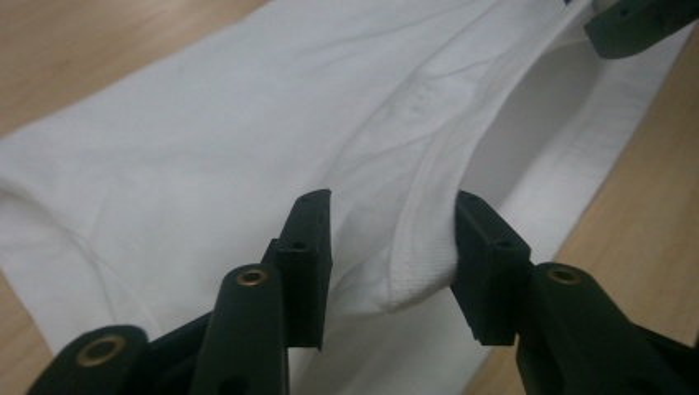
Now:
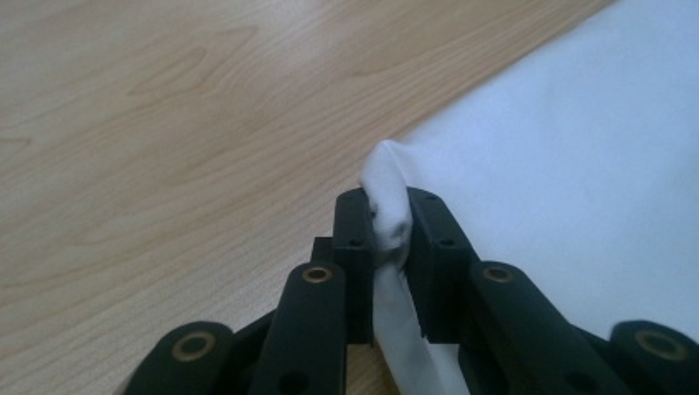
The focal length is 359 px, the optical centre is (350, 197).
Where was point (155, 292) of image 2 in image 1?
out of view
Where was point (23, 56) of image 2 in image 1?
out of view
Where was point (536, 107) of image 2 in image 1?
[250, 78]
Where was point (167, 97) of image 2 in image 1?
out of view
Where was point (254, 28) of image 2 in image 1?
[65, 61]
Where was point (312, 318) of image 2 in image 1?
on the gripper
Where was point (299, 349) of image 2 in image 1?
on the gripper
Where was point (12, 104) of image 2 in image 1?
out of view
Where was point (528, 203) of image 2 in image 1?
[229, 136]
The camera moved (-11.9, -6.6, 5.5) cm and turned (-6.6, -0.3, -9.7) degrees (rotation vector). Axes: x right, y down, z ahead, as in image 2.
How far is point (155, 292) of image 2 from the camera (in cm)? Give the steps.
Same point in image 1: out of view, so can't triangulate
Depth by eye ≈ 11.0 cm
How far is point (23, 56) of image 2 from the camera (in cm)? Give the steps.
Same point in image 1: out of view, so can't triangulate
Depth by eye ≈ 15.0 cm
